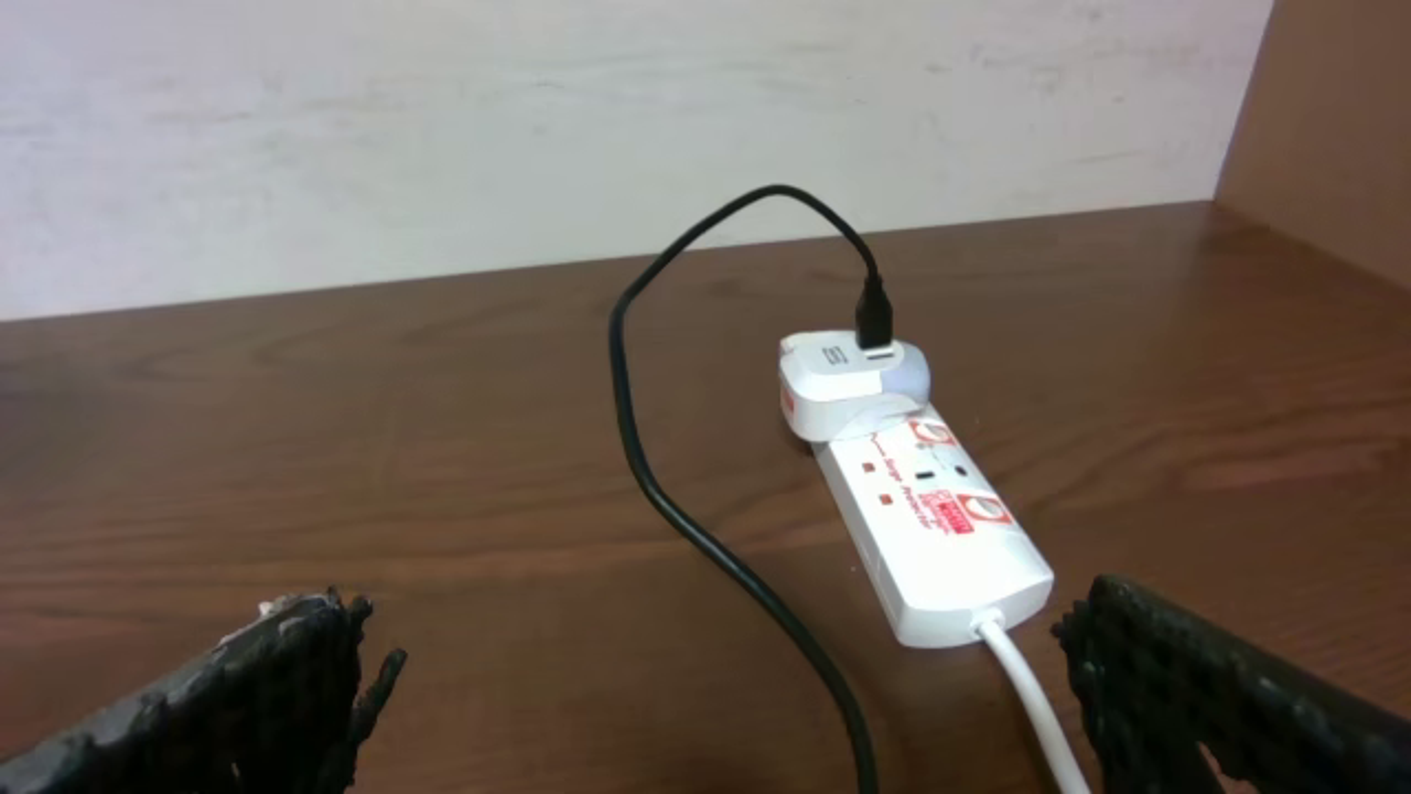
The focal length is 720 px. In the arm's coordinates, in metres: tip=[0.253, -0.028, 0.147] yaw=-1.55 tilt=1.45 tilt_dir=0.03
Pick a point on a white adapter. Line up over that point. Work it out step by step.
White adapter: pixel (838, 387)
Going straight down, the gripper lands: below the picture
Error right in the picture ≈ 0.057 m
Error up in the picture ≈ 0.220 m
Picture right, in the arm's axes = (cos(yaw), sin(yaw)) = (cos(-1.55), sin(-1.55)) = (0.021, -1.000)
Picture up, in the arm's axes = (-sin(yaw), cos(yaw)) = (1.000, 0.021)
Move = error right · picture right + error up · picture up = 0.057 · (0.021, -1.000) + 0.220 · (1.000, 0.021) = (0.221, -0.052) m
Goal = tip + move = (0.253, -0.028) + (0.221, -0.052) = (0.474, -0.080) m
Distance to move = √(0.221² + (-0.052)²) = 0.227 m
Lined up to begin with (within 0.02 m)? 0.227 ≥ 0.02, so no
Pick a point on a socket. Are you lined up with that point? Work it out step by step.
Socket: pixel (938, 519)
Going straight down, the gripper lands: below the picture
Error right in the picture ≈ 0.088 m
Error up in the picture ≈ 0.158 m
Picture right, in the arm's axes = (cos(yaw), sin(yaw)) = (cos(-1.55), sin(-1.55)) = (0.021, -1.000)
Picture up, in the arm's axes = (-sin(yaw), cos(yaw)) = (1.000, 0.021)
Move = error right · picture right + error up · picture up = 0.088 · (0.021, -1.000) + 0.158 · (1.000, 0.021) = (0.160, -0.085) m
Goal = tip + move = (0.253, -0.028) + (0.160, -0.085) = (0.413, -0.113) m
Distance to move = √(0.160² + (-0.085)²) = 0.181 m
Lined up (within 0.02 m)? 0.181 ≥ 0.02, so no
